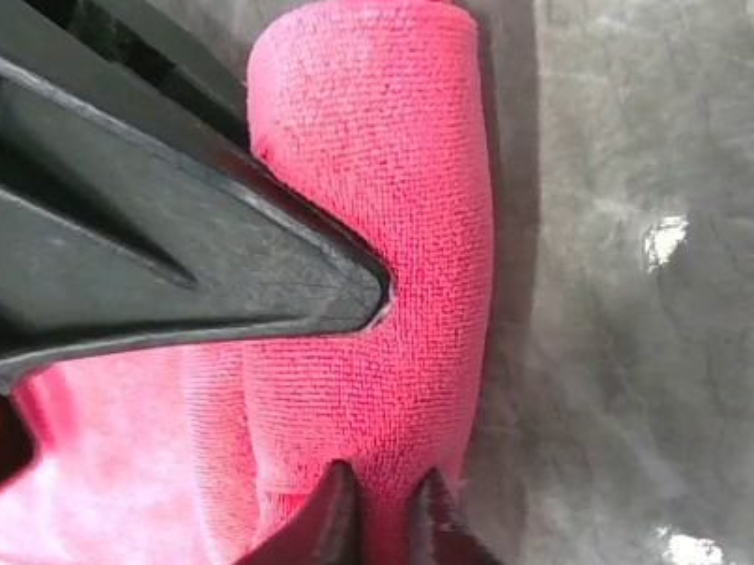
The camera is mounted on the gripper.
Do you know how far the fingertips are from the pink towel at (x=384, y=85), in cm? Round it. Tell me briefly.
The gap from the gripper tips to the pink towel at (x=384, y=85) is around 7 centimeters.
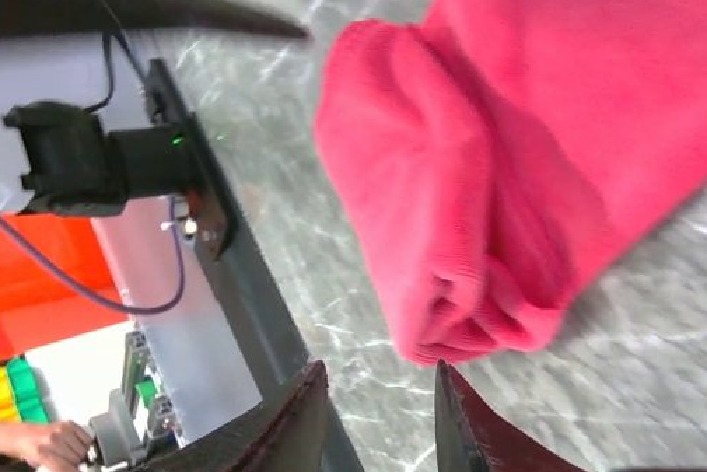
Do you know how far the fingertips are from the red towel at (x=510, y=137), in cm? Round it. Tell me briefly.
The gap from the gripper tips to the red towel at (x=510, y=137) is around 12 centimeters.
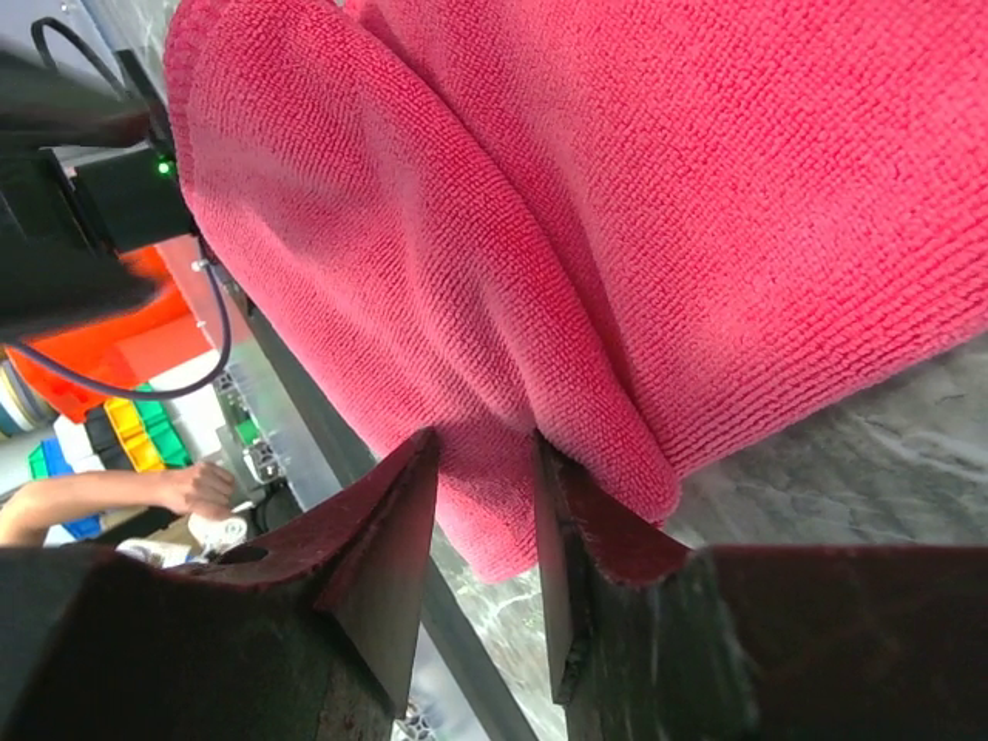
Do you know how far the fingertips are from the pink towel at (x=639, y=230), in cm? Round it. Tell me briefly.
The gap from the gripper tips to the pink towel at (x=639, y=230) is around 7 centimeters.
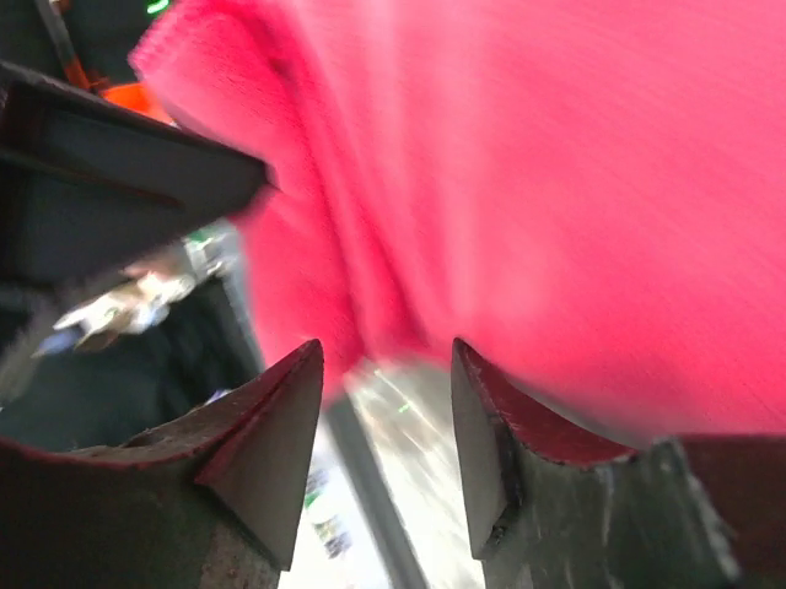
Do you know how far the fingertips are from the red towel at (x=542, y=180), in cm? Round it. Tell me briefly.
The gap from the gripper tips to the red towel at (x=542, y=180) is around 7 centimeters.
